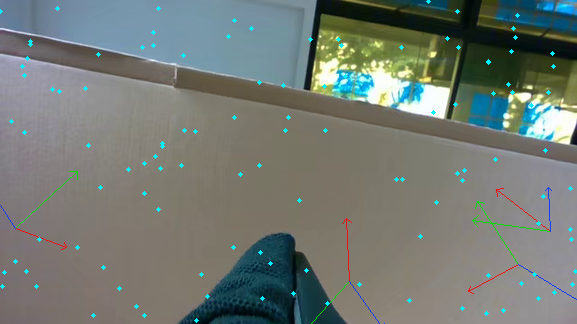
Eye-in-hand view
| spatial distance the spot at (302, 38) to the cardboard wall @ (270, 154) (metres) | 1.81 |
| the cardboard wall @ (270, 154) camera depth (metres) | 0.48 |
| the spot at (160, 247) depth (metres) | 0.49 |
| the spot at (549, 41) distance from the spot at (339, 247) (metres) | 2.88 |
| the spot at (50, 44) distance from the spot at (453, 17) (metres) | 2.61 |
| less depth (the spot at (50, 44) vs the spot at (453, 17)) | spot at (50, 44) |
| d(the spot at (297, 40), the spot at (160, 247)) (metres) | 1.88 |
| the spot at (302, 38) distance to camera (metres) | 2.06 |
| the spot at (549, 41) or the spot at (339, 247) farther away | spot at (549, 41) |
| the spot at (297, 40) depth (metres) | 2.06 |
